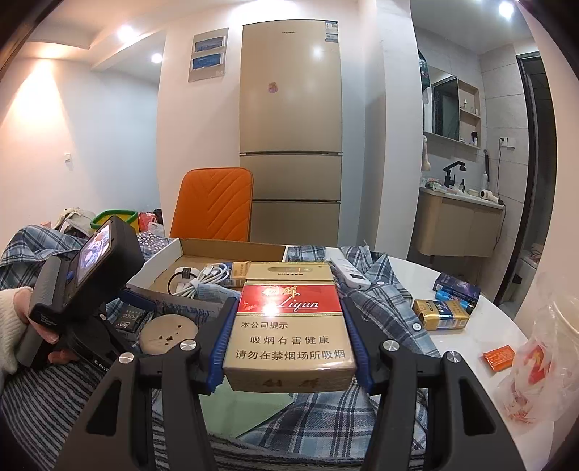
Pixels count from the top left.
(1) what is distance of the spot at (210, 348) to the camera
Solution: 0.076 meters
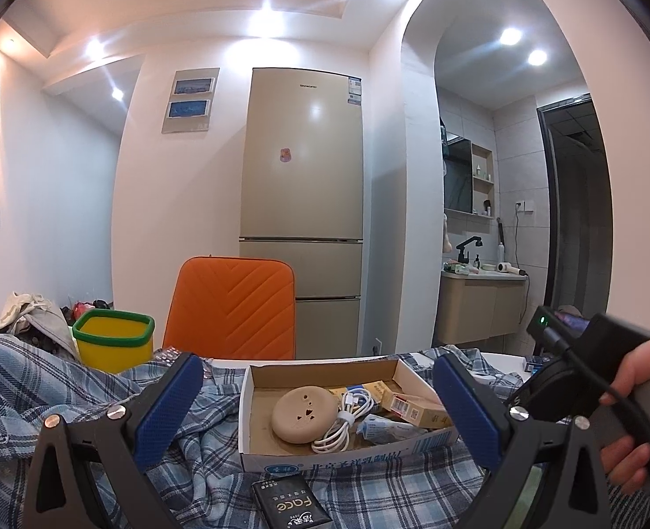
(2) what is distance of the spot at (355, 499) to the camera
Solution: 0.179 meters
